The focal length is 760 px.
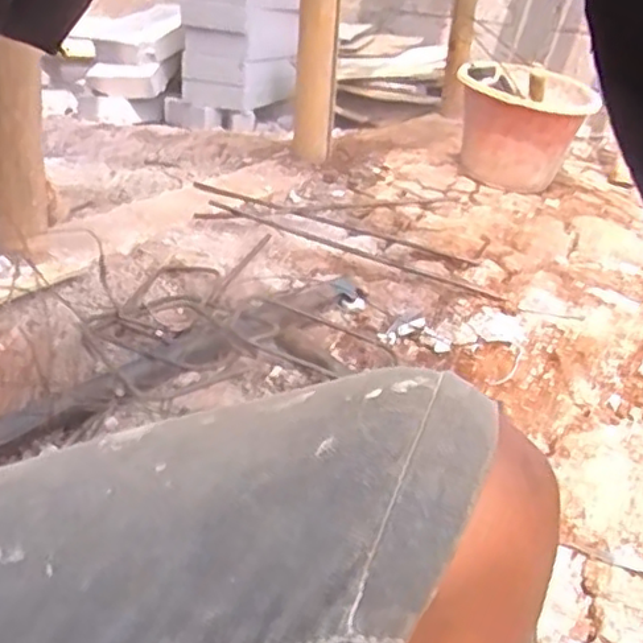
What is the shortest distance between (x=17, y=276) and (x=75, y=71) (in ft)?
6.510

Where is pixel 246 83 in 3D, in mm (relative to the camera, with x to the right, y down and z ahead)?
(-221, -702, 2250)

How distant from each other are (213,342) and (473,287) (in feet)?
1.332

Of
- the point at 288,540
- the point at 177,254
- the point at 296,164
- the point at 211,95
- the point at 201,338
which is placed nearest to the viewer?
the point at 288,540

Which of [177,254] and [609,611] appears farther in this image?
[177,254]

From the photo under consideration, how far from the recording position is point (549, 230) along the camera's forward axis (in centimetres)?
130.8

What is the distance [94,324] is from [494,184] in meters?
0.906

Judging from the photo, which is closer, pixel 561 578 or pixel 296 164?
pixel 561 578

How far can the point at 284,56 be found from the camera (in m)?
2.153

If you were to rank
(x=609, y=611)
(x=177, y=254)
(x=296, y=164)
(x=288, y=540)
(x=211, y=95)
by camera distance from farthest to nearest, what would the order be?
(x=211, y=95) > (x=296, y=164) > (x=177, y=254) > (x=609, y=611) > (x=288, y=540)

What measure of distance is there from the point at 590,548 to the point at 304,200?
85.7 centimetres

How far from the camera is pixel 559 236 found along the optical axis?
1.281 m

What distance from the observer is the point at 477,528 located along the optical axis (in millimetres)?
222

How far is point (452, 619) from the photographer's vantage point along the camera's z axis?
0.762 ft

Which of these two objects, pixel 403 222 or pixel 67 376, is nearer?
pixel 67 376

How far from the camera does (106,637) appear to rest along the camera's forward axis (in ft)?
0.799

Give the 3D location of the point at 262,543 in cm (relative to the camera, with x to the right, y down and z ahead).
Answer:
(-1.7, 6.6, 23.1)

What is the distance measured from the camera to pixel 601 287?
1091 mm

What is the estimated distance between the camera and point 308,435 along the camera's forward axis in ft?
0.811

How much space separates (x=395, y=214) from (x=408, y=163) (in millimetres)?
311

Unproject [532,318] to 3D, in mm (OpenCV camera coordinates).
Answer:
(281, -4, 998)

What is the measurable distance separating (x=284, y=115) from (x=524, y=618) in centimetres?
227.9

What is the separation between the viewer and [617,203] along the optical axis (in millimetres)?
1460
